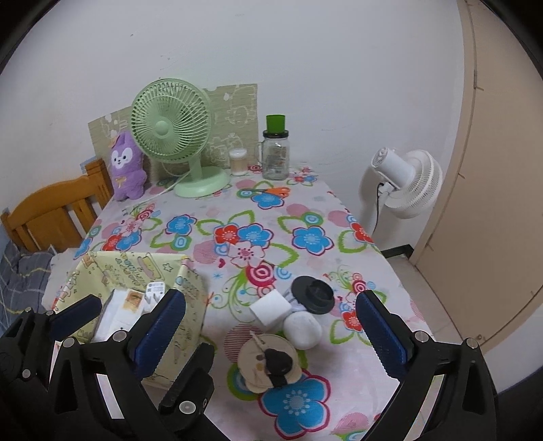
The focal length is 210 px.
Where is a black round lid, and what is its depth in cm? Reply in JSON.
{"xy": [312, 293], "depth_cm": 27.8}
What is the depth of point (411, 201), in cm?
59.4
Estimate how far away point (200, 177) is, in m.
0.57
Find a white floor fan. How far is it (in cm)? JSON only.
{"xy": [404, 180], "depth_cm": 62.2}
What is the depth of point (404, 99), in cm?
59.5
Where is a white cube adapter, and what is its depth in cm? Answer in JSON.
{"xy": [272, 309], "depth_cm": 26.2}
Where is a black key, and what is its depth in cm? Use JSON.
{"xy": [279, 363], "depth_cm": 21.2}
